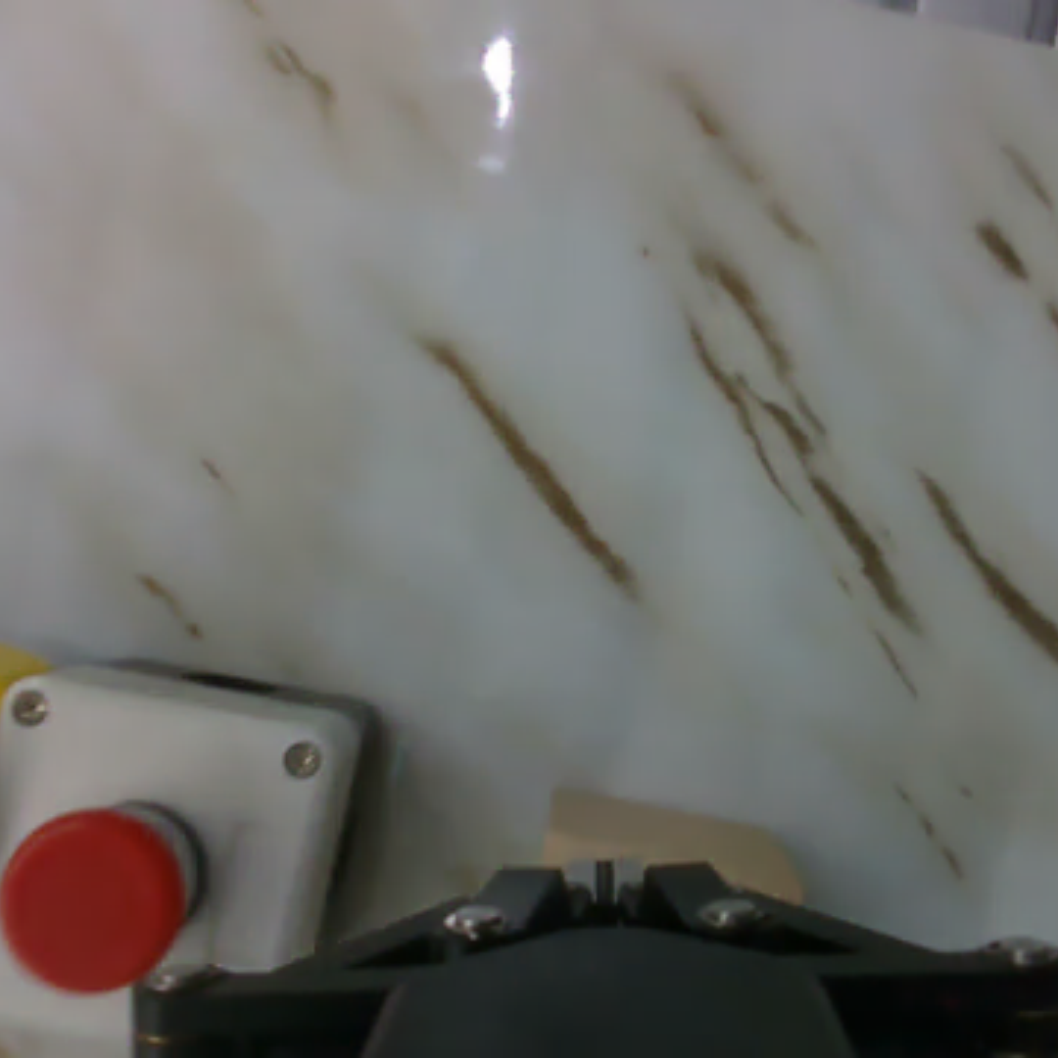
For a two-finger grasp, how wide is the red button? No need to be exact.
33 mm

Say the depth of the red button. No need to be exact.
251 mm

